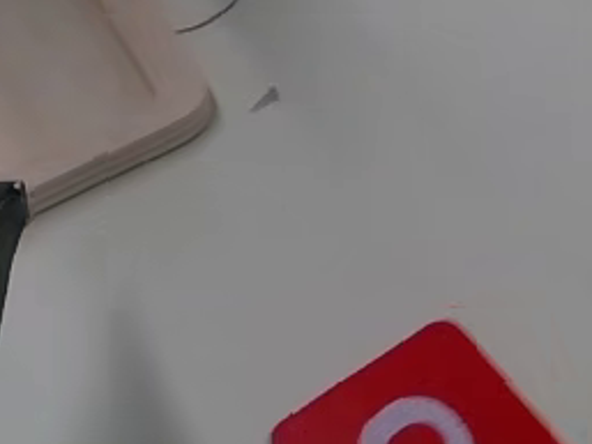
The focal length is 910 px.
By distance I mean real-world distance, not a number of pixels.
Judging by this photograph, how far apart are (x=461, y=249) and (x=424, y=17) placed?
5.3 cm

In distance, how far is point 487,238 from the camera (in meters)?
0.15

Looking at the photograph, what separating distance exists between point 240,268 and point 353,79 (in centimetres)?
4.4

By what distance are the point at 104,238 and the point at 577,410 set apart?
78 millimetres

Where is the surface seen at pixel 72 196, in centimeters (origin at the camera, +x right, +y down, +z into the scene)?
(-3.9, -0.5, 15.7)

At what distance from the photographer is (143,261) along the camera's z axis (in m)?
0.15

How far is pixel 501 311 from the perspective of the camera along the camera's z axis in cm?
13.9

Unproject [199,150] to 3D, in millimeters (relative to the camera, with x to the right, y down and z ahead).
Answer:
(-17, -13, 162)

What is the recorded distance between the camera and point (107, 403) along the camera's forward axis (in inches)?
5.27

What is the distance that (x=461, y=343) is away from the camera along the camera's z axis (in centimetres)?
12.6

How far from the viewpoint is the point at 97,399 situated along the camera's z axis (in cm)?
13.4

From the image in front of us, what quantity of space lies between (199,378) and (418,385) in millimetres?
33

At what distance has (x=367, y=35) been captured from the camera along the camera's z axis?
17.4 centimetres

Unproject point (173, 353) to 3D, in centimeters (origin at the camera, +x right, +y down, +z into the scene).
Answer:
(-1.8, 1.9, 13.9)

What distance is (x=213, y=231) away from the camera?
0.15 meters

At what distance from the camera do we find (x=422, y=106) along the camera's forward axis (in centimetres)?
16.5

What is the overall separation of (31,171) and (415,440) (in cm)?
7.8

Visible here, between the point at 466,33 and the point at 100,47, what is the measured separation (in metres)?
0.07
